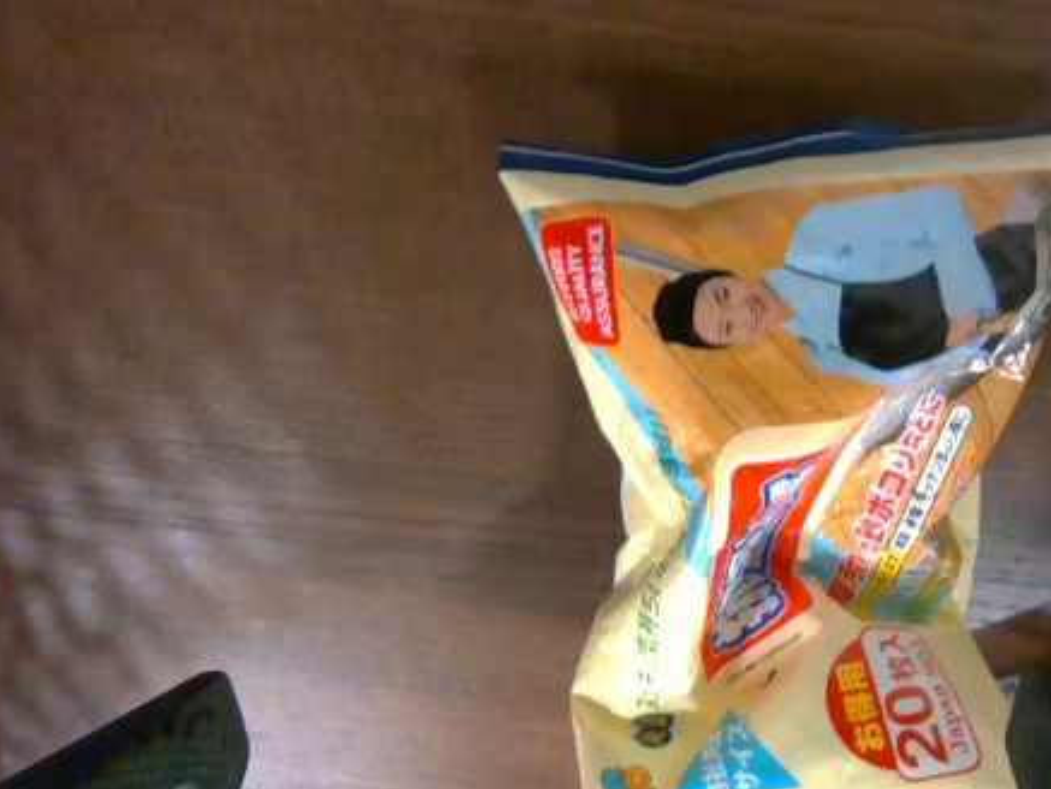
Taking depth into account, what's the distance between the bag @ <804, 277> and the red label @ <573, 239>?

51 mm

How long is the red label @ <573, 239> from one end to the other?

About 26 mm, I think.

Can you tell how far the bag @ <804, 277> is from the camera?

It's 169 mm away.

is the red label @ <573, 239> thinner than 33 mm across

Yes.

